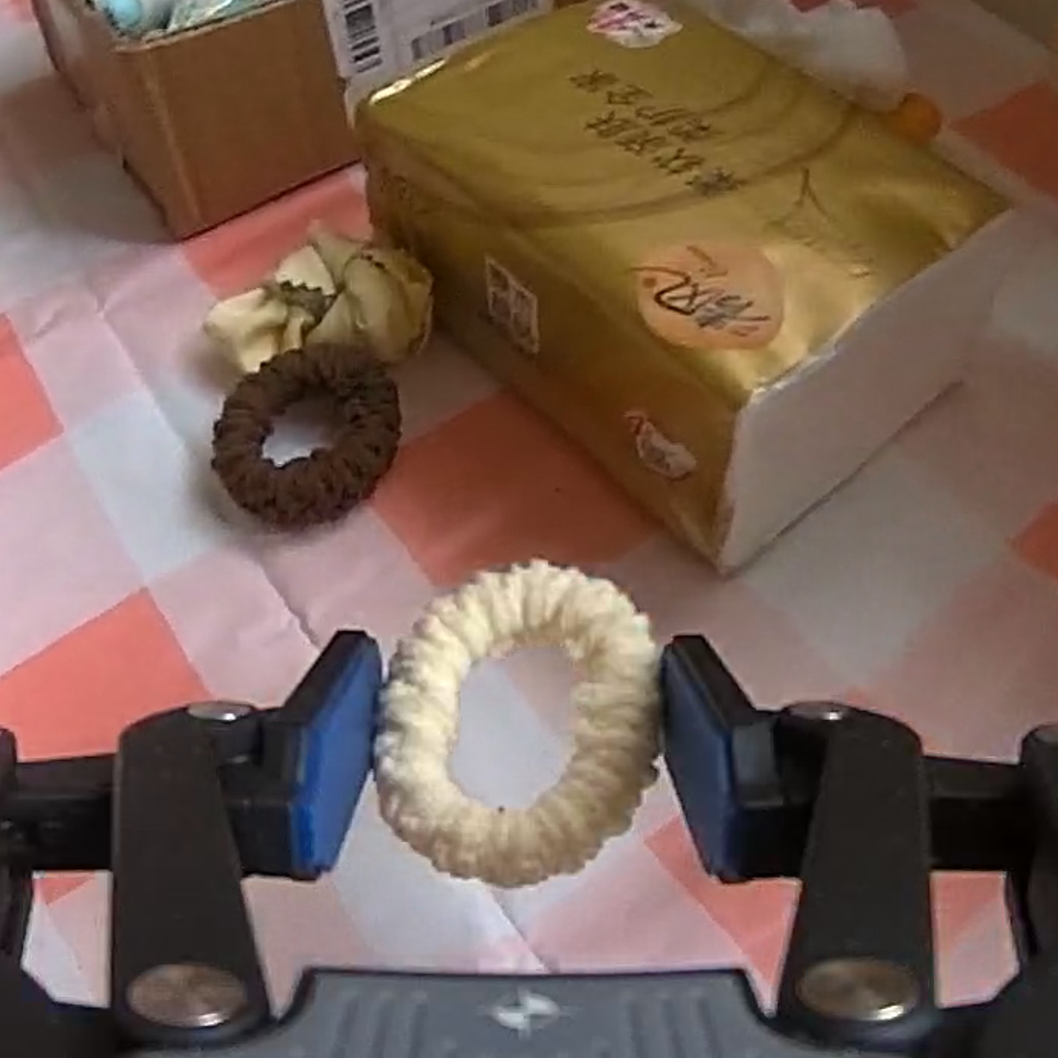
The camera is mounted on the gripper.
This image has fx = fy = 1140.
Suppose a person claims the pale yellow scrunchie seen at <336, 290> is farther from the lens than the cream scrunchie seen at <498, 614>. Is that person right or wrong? right
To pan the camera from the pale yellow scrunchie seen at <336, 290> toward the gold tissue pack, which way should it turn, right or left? right
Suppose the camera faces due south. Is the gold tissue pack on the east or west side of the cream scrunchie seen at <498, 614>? west
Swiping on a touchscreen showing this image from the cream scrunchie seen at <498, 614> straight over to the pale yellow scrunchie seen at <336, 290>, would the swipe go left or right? left
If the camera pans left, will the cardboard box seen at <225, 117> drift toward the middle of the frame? yes
